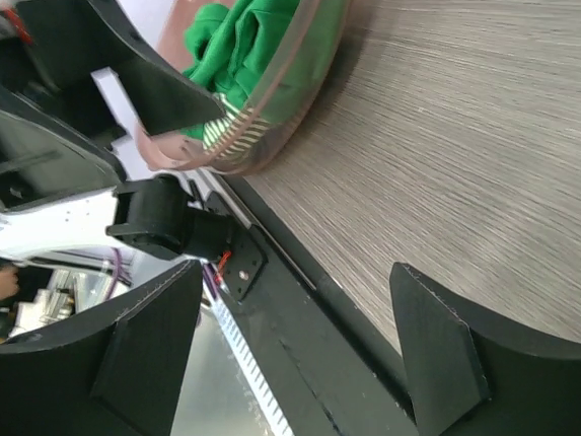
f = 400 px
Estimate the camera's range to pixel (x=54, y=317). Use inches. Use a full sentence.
Pixel (x=54, y=317) has a depth from the camera of 49.1 inches.
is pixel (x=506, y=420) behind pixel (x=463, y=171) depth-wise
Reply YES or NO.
NO
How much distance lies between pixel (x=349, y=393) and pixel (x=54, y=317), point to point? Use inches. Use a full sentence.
The Euclidean distance from pixel (x=349, y=393) to pixel (x=54, y=317) measures 48.0 inches.
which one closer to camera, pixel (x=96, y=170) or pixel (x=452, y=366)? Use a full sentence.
The nearer to the camera, of pixel (x=96, y=170) and pixel (x=452, y=366), is pixel (x=452, y=366).
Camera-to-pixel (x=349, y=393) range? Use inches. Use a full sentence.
The estimated depth of pixel (x=349, y=393) from the camera is 13.0 inches.
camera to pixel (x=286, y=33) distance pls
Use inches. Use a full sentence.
Pixel (x=286, y=33) lies at roughly 13.5 inches from the camera.
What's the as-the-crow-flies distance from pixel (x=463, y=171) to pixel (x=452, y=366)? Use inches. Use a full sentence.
Between pixel (x=463, y=171) and pixel (x=452, y=366), the distance is 9.7 inches.
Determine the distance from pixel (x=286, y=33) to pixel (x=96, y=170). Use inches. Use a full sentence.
As the crow flies, pixel (x=286, y=33) to pixel (x=96, y=170) is 8.7 inches.
